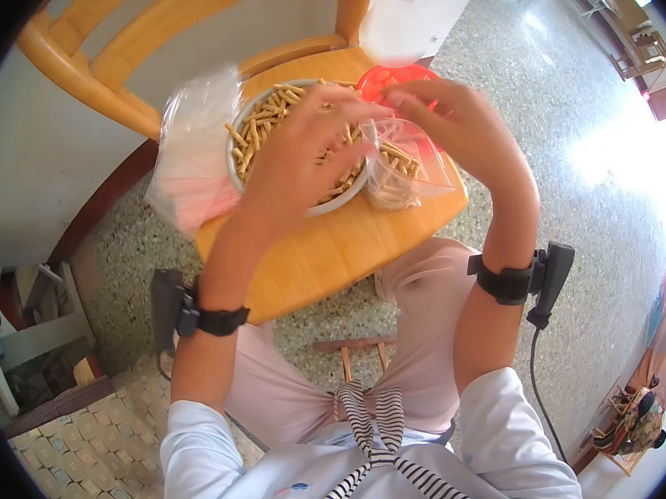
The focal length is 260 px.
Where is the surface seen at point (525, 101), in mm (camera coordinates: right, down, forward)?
(865, -678, 765)

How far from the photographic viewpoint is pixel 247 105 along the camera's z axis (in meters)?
0.29

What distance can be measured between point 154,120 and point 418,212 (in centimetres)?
44.4

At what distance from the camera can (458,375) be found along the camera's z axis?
0.25 m

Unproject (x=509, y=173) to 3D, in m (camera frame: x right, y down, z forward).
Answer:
(0.127, -0.056, 0.147)

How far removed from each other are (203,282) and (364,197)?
24.1 centimetres

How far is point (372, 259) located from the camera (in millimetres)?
365

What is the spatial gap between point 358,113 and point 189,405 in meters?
0.30

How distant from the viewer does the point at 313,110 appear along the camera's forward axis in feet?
0.54

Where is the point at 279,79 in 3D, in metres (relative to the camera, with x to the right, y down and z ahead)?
(-0.093, -0.282, 0.350)

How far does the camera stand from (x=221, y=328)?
210mm

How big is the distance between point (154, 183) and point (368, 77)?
0.36 metres

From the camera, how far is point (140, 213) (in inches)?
29.54

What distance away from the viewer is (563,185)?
0.79m

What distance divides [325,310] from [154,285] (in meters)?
0.66

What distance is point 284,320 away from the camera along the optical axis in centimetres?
79.7

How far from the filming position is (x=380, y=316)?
799 millimetres
